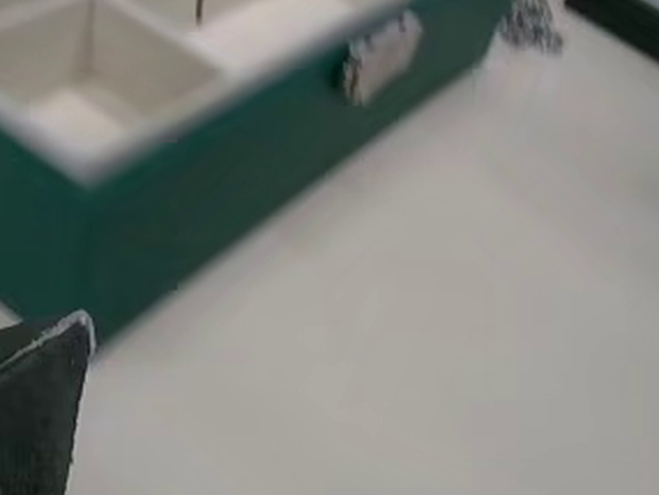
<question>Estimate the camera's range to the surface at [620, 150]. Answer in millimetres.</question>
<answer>346 mm</answer>
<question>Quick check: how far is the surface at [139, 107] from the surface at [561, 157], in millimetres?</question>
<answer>153 mm</answer>
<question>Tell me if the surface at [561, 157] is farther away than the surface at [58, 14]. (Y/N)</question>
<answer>Y</answer>
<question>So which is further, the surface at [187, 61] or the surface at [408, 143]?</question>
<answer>The surface at [408, 143]</answer>
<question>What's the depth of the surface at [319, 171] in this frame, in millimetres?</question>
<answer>282 mm</answer>
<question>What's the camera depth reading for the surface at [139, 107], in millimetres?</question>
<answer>284 mm</answer>
